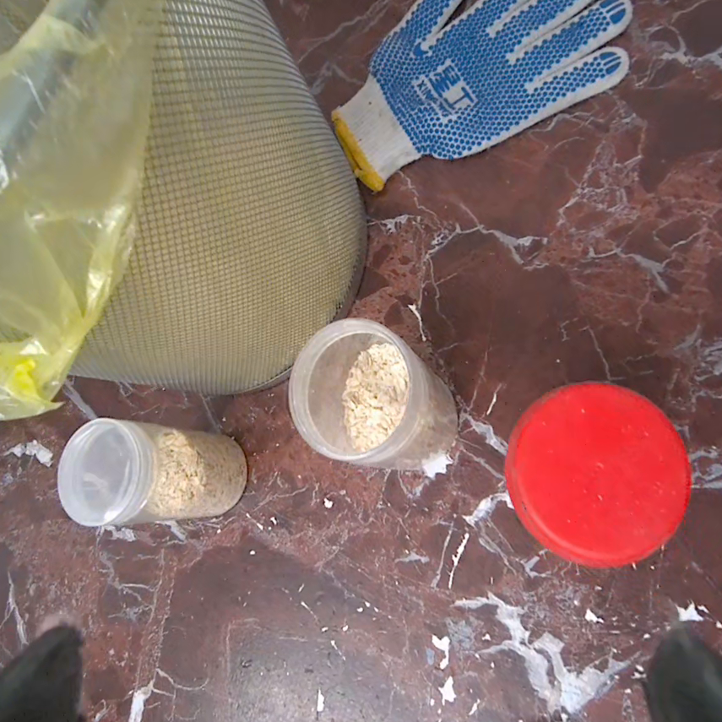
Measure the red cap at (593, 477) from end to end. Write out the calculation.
Actual size ≈ 6.6 cm
Edges: (526, 526), (669, 423)
Size in the image = √((669 − 526)² + (526 − 423)²) = 176 px
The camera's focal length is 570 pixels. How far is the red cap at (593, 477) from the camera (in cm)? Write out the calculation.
Distance from the camera = focal length × actual size / size in the image = 570 × 6.6 / 176 = 21.4 cm
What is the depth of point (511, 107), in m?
0.405
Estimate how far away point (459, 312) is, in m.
0.390
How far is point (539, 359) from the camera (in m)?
0.366
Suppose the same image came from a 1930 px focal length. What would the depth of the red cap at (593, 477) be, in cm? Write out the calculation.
Distance from the camera = focal length × actual size / size in the image = 1930 × 6.6 / 176 = 72.4 cm
